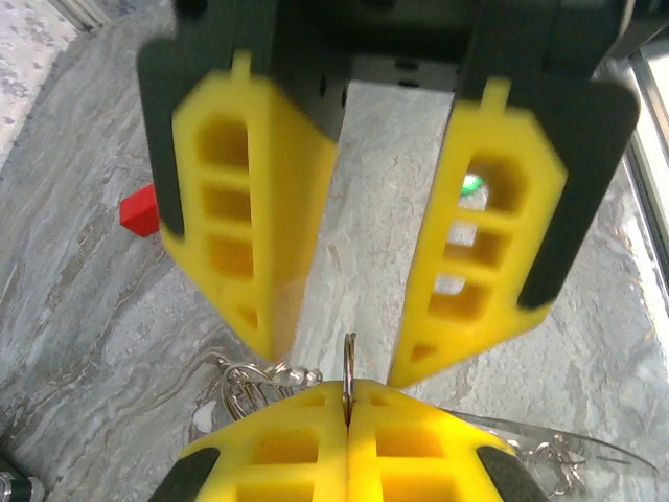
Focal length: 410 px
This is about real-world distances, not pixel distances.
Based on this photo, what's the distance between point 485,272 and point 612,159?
about 0.026 m

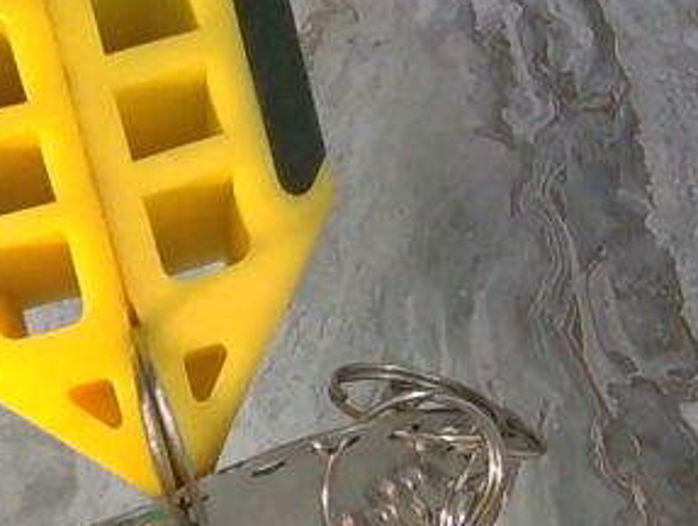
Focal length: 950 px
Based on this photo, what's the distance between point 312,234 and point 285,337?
about 0.215 m

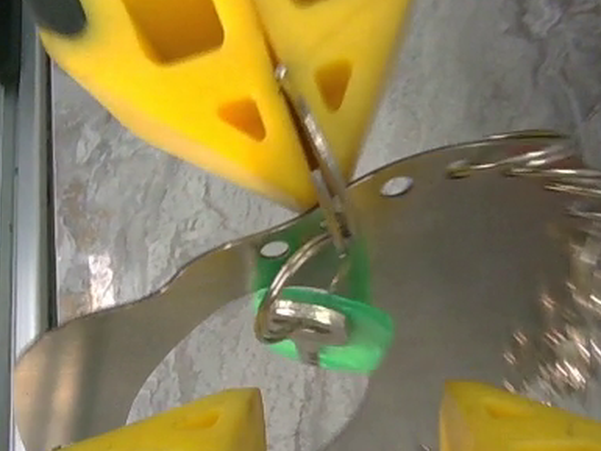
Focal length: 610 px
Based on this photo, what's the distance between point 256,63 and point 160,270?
about 0.225 m

